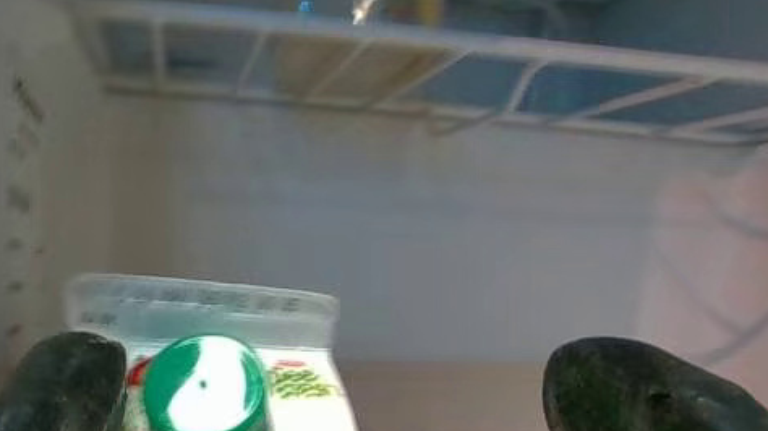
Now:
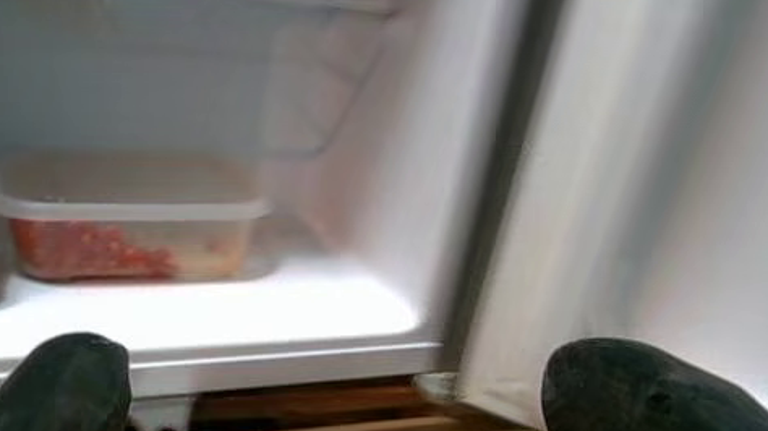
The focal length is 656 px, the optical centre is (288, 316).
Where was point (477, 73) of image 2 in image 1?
out of view
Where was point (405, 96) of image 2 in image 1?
out of view
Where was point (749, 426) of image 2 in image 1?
on the gripper
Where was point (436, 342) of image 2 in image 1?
out of view
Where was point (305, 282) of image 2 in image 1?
out of view
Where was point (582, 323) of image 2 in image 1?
out of view
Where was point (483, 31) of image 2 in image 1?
out of view
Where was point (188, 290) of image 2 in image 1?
out of view
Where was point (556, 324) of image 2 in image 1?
out of view
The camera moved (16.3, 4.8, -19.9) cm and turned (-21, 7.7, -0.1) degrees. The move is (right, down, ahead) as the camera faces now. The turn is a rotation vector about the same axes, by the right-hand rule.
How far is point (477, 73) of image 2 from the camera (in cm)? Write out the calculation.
Same point in image 1: out of view, so can't triangulate
Depth by eye ≈ 35.5 cm
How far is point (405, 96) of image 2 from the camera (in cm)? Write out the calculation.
Same point in image 1: out of view, so can't triangulate
Depth by eye ≈ 42.3 cm
